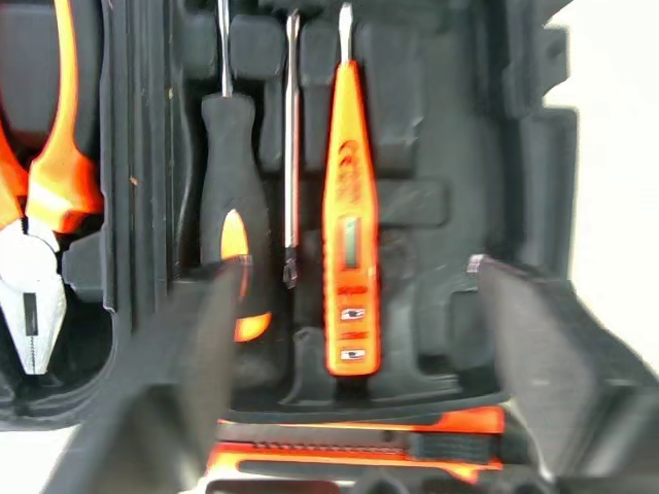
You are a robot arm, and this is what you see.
**Question:** Of the two, pixel x=202, y=102 and pixel x=610, y=186, which is closest to the camera?
**Answer:** Should be pixel x=202, y=102.

**Question:** Relative to the camera, is pixel x=568, y=296 nearer than pixel x=509, y=140? Answer yes or no.
**Answer:** yes

**Question:** Need depth of pixel x=81, y=343 from the camera. I need it in centimetres.
**Answer:** The camera is 15 cm from pixel x=81, y=343.

**Question:** Estimate the true distance between pixel x=81, y=343 and pixel x=202, y=102. I need it in centimetres.
**Answer:** The distance is about 10 cm.

